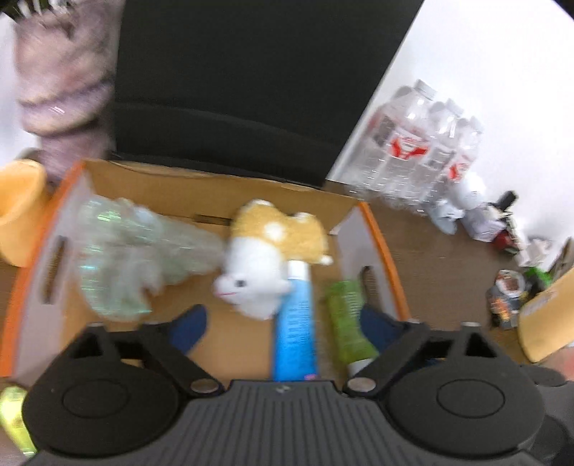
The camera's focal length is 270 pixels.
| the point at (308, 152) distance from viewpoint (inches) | 10.6 |
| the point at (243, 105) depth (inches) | 8.8 |
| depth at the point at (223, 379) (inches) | 8.0 |
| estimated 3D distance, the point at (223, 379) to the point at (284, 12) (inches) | 12.2 |
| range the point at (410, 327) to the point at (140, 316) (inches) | 8.2 |
